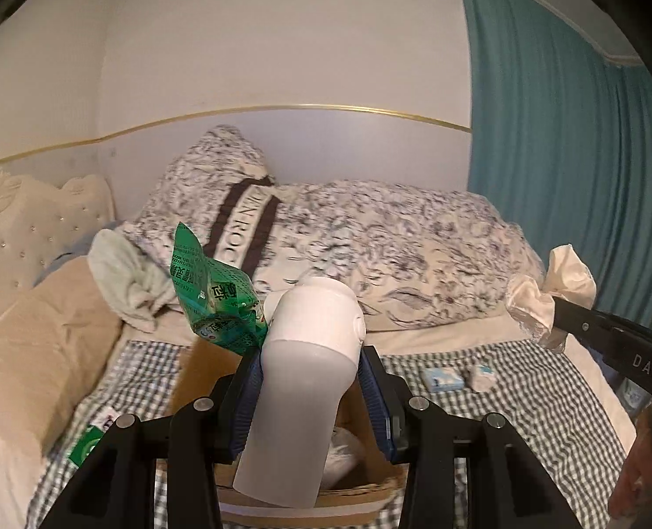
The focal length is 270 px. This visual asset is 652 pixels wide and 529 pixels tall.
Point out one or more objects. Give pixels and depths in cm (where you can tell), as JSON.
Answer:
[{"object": "bed", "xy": [474, 330], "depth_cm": 59.9}, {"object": "pale wall", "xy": [275, 50]}, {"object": "teal curtain", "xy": [561, 160]}, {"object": "studded headboard", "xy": [9, 228]}]

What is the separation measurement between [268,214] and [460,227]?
58.4 centimetres

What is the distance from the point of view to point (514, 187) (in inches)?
48.73

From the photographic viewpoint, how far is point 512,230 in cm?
77.1

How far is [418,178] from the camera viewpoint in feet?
3.961

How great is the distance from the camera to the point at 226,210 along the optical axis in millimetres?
552

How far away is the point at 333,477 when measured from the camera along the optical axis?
255mm

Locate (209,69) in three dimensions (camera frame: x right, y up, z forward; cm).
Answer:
(-54.0, 97.6, 97.9)

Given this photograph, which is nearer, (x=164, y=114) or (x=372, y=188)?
(x=372, y=188)

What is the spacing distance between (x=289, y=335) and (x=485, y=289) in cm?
66.9

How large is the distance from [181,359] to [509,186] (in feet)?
5.440

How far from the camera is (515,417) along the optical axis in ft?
1.137

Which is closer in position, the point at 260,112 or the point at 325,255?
the point at 325,255

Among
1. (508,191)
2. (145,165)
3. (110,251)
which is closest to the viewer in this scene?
(110,251)

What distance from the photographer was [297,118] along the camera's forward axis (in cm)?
110.2

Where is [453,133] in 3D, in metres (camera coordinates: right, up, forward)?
(0.629, 0.650, 1.107)

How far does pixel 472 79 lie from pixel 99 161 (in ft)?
6.930

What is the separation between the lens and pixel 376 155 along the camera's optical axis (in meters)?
1.169
